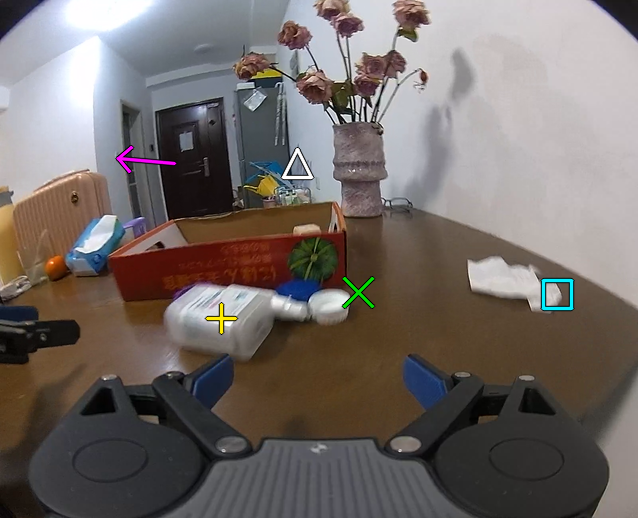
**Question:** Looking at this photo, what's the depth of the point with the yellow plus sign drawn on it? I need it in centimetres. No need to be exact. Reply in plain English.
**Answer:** The depth is 23 cm.

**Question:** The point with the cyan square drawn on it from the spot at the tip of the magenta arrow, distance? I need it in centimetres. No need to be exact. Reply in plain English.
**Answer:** Roughly 379 cm.

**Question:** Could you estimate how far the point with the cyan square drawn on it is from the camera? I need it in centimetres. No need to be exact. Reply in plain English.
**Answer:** Close to 27 cm.

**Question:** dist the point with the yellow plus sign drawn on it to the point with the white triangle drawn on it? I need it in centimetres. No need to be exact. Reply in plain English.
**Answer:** About 266 cm, straight-line.

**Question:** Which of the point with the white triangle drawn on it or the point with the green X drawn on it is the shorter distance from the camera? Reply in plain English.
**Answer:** The point with the green X drawn on it, I think.

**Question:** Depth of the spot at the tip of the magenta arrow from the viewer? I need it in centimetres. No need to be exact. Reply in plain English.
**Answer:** 259 cm from the camera.

